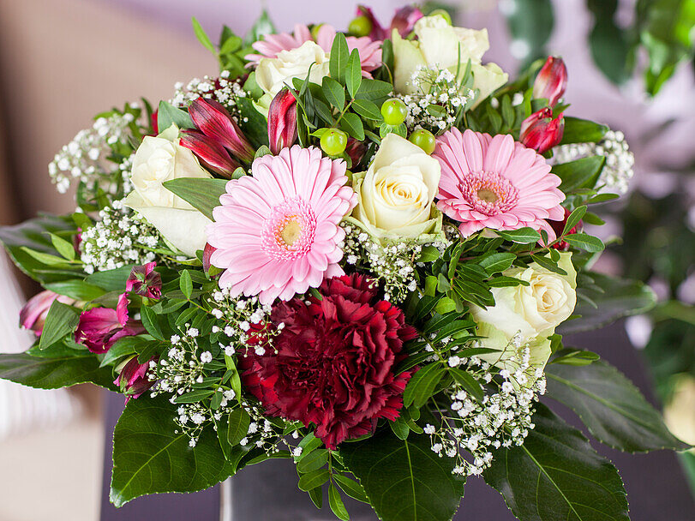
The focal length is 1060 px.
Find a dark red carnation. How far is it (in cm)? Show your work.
Location: (333, 362)
Opposite edges: (272, 414), (392, 305)
Size in pixels = √((392 - 272)² + (414 - 305)²) = 162 px
Actual size ≈ 7.9 cm
Depth = focal length · actual size / size in pixels = 1060 · 7.9 / 162 = 51.7 cm
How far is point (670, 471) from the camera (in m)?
0.80
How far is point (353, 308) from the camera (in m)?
0.52
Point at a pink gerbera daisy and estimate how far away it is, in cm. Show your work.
Location: (282, 225)
Opposite edges: (233, 293), (327, 159)
Size in pixels = √((327 - 233)² + (293 - 159)²) = 164 px
Actual size ≈ 8.1 cm
Depth = focal length · actual size / size in pixels = 1060 · 8.1 / 164 = 52.4 cm
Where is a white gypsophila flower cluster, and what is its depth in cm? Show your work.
Location: (489, 411)
Opposite edges: (453, 471), (529, 350)
Size in pixels = √((529 - 453)² + (471 - 350)²) = 143 px
Actual size ≈ 7.4 cm
Depth = focal length · actual size / size in pixels = 1060 · 7.4 / 143 = 54.9 cm
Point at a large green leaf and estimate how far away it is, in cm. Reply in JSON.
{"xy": [566, 493], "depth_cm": 56.3}
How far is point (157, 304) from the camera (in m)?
0.55
